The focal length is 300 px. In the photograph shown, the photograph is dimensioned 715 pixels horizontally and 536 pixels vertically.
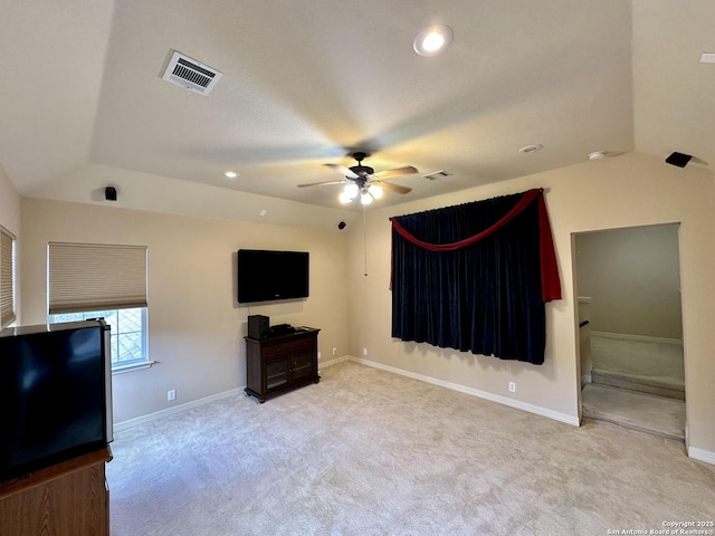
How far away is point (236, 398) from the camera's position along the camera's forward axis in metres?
4.18

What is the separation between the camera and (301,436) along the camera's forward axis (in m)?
3.19

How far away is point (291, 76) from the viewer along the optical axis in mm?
1682

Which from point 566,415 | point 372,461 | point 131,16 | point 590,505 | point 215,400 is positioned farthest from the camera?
point 215,400

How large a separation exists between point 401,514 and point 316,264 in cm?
389

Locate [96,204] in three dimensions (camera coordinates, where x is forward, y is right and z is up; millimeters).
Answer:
(3258, -2791, 675)

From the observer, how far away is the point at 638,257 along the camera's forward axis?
6.41 m

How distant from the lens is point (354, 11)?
126 centimetres

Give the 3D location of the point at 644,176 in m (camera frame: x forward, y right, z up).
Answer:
(2.91, 2.74, 0.87)

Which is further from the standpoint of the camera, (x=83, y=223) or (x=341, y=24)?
(x=83, y=223)

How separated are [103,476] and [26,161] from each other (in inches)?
90.3

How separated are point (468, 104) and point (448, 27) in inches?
28.5

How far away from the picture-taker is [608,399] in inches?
150

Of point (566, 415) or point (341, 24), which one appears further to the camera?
point (566, 415)

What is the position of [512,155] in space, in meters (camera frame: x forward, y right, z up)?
(2.95, 1.50, 1.09)

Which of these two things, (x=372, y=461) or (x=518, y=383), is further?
(x=518, y=383)

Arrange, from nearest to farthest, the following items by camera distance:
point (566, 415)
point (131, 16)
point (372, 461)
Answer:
point (131, 16) → point (372, 461) → point (566, 415)

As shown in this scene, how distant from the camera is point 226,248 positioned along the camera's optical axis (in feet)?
14.1

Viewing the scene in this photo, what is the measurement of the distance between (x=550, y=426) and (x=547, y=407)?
27cm

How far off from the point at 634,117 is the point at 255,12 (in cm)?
258

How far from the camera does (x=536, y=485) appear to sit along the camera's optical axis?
2404 mm

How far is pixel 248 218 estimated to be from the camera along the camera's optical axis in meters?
4.45

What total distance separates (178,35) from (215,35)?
0.16 m
